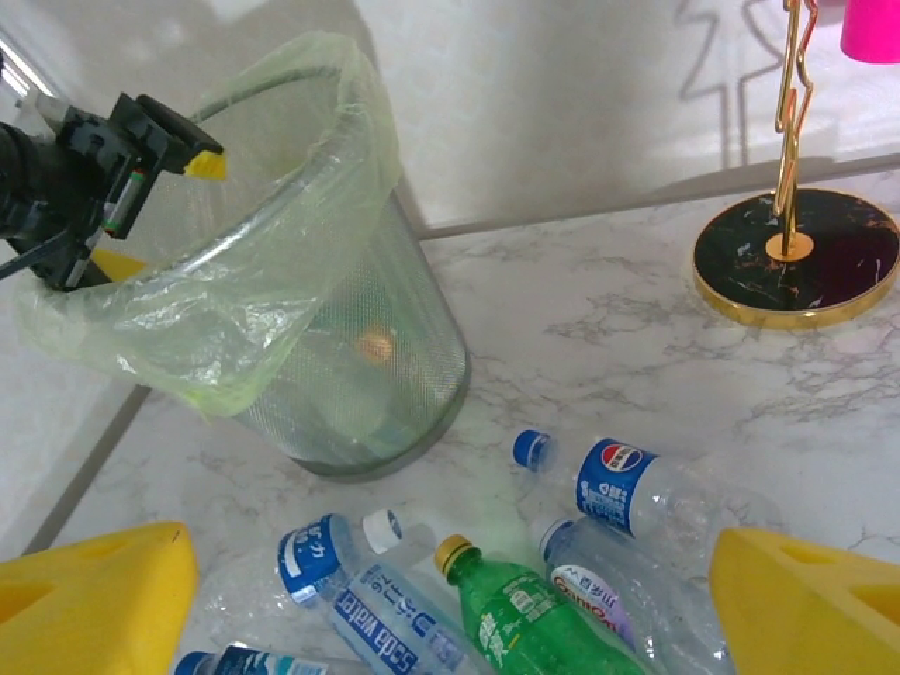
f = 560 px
1. To crop the green bottle near <521, 622> out of the photo while keeping the blue Pepsi label near <613, 464>, which edge should you trim from: top or bottom?
bottom
2. Counting everything to the gripper's left as seen by the camera, is the blue Pepsi label near <613, 464> one of the things counted?
no
3. Would a small leftward step of the gripper, as seen by the wrist camera, shrink its side-to-side gap to the blue Pepsi label near <613, 464>?
no
